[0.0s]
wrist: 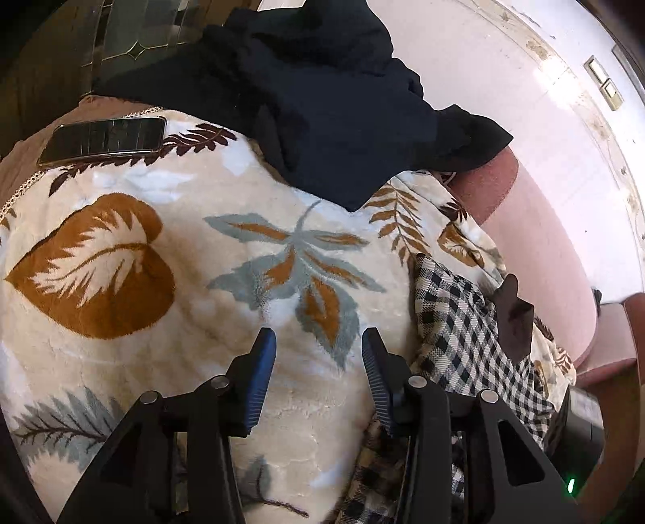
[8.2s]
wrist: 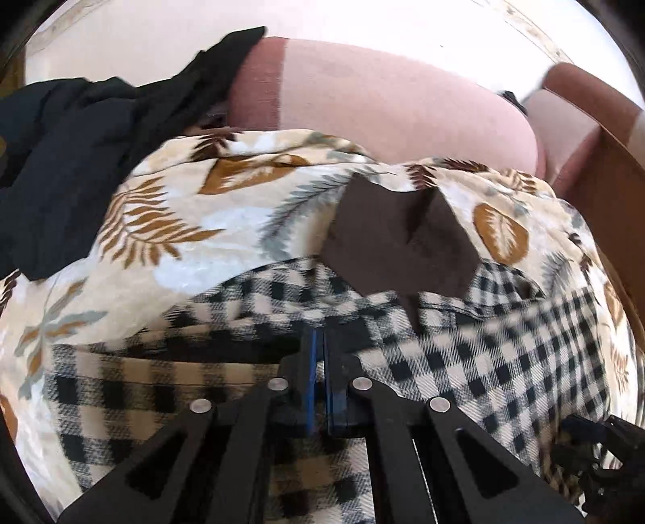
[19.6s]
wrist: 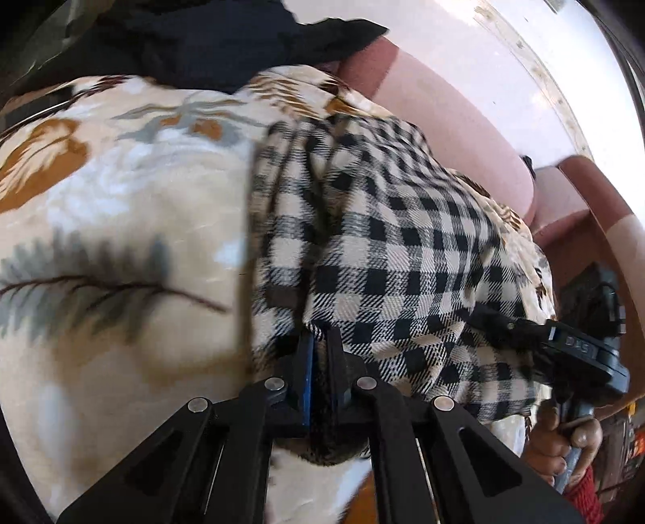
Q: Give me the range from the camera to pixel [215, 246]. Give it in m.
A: 0.129 m
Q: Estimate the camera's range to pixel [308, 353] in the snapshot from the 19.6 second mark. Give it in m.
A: 0.102 m
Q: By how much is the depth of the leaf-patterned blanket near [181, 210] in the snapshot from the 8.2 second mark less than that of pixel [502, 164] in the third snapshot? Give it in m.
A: 0.304 m
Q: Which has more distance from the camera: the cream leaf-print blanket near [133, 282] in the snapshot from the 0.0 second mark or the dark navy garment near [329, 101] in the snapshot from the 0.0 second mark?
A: the dark navy garment
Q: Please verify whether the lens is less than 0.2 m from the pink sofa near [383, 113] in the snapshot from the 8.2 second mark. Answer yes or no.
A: no
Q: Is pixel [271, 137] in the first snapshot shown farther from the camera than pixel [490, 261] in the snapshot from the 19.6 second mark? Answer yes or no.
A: yes
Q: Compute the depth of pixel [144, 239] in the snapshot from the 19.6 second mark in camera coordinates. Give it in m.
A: 0.114 m
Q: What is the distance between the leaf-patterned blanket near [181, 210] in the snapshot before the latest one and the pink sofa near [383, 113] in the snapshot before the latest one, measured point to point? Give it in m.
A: 0.355 m
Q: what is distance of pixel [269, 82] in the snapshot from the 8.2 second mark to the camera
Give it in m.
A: 0.316 m
